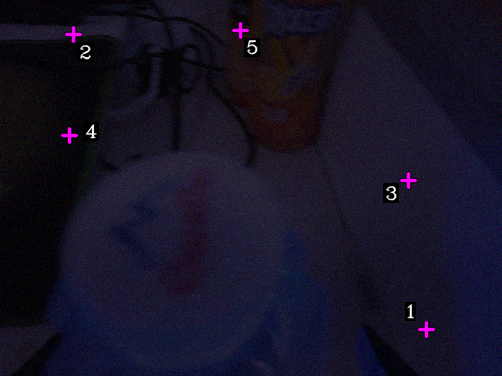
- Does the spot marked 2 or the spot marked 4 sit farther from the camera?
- the spot marked 2
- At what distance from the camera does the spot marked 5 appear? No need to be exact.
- ~315 millimeters
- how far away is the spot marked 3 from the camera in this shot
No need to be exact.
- ~195 millimeters
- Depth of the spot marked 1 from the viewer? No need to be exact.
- ~184 millimeters
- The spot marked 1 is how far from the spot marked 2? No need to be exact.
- ~350 millimeters
